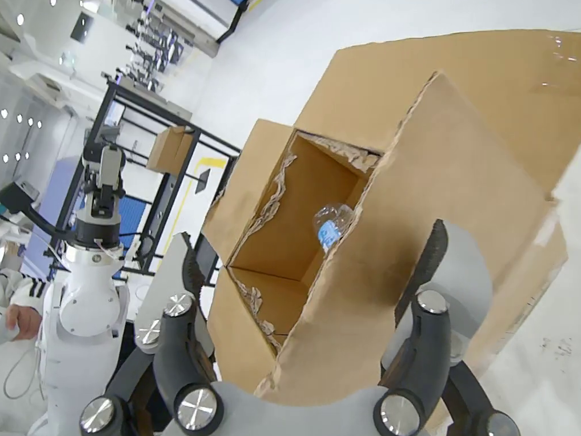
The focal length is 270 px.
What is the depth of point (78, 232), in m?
0.356
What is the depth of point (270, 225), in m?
0.424
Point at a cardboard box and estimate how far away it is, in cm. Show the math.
Pixel: (171, 147)
Edges: (161, 172), (179, 126)
Apparent size = √((179 - 161)² + (172 - 126)²) = 49 px
Real size ≈ 23.5 cm
Depth = focal length · real size / apparent size = 270 · 23.5 / 49 = 129.5 cm
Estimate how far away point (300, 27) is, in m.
2.345
